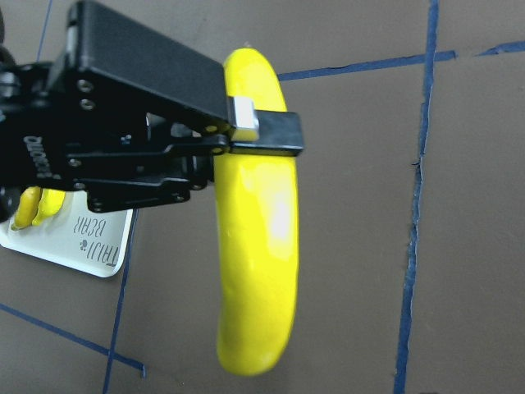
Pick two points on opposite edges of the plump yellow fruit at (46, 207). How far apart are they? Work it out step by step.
Physical size ≈ 3.7 cm
Endpoints: (37, 204), (57, 211)
Size in pixels = √((57 - 37)² + (211 - 204)²) = 21 px
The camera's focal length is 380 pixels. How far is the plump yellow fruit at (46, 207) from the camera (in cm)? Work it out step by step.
Depth = focal length · physical size / size in pixels = 380 · 3.7 / 21 = 67.0 cm
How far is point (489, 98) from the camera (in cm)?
35.3
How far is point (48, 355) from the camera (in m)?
0.629
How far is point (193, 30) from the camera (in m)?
0.581
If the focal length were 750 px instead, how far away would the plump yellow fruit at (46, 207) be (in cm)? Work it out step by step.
Depth = focal length · physical size / size in pixels = 750 · 3.7 / 21 = 132.1 cm
